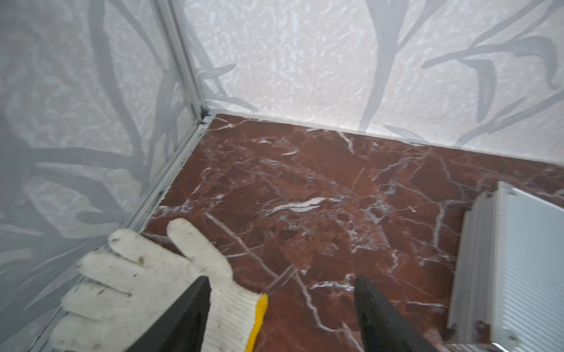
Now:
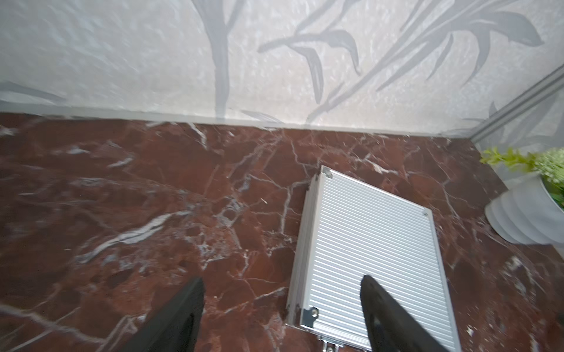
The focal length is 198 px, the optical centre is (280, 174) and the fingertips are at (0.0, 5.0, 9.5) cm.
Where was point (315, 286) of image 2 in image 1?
[510, 308]
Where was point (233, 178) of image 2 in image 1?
[379, 181]
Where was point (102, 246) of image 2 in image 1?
[277, 207]
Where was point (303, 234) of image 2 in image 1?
[472, 254]
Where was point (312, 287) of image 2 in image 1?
[505, 308]
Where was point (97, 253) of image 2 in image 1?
[275, 212]
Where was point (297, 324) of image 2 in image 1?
[484, 342]
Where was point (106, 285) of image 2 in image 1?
[279, 236]
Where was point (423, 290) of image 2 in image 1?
out of view
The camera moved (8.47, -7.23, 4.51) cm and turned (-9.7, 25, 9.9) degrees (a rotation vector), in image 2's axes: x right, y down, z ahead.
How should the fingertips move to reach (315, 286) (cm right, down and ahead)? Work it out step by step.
In image 1: (510, 308)
Lens distortion: small
With the camera's turn undone = (510, 308) rotated by (9.7, -25, -9.9) degrees = (371, 213)
Parallax in y = 213 - 286 = -73 px
Pixels from centre = 213 - 174 = 39 px
Depth = (focal length · move down - pixels from centre · move ahead) / parallax = (198 · (-7.23) - 39 · 4.51) / (-73) = (-1431.54 - 175.89) / (-73) = -1607.43 / (-73) = 22.0 cm
Right of the camera ≈ 3.9 cm
Down from the camera ≈ 11.6 cm
Offset = (right, down, depth) - fingertips = (3.9, 11.6, 22.0) - (0.0, 5.0, 9.5) = (3.9, 6.6, 12.5) cm
If I closed now, would that point be between the fingertips? no
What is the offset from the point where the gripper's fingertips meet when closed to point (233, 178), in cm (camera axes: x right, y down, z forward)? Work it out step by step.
In image 1: (379, 181)
Lens distortion: small
With the camera's turn undone = (379, 181) rotated by (9.7, -25, -9.9) degrees = (283, 139)
Parallax in x = 283 - 233 = 50 px
Pixels from centre = 283 - 280 = 3 px
Depth = (focal length · move right - pixels from centre · move ahead) / parallax = (198 · 8.47 - 3 · 4.51) / 50 = (1677.06 - 13.53) / 50 = 1663.53 / 50 = 33.3 cm
Right of the camera ≈ -7.9 cm
Down from the camera ≈ 0.5 cm
Offset = (right, down, depth) - fingertips = (-7.9, 0.5, 33.3) - (0.0, 5.0, 9.5) = (-7.9, -4.5, 23.8) cm
If I closed now, would that point be between the fingertips? no
